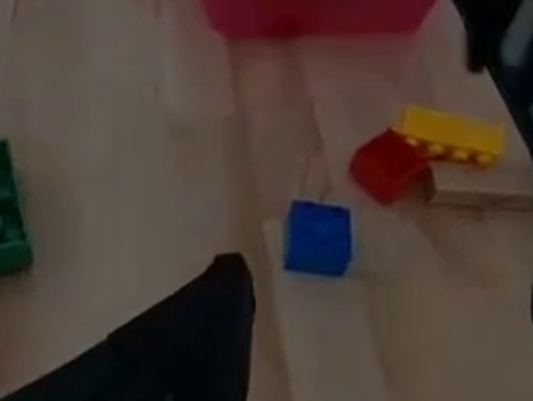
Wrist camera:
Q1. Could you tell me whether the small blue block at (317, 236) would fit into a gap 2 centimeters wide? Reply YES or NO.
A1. NO

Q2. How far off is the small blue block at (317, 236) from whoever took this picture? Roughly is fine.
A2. approximately 34 centimeters

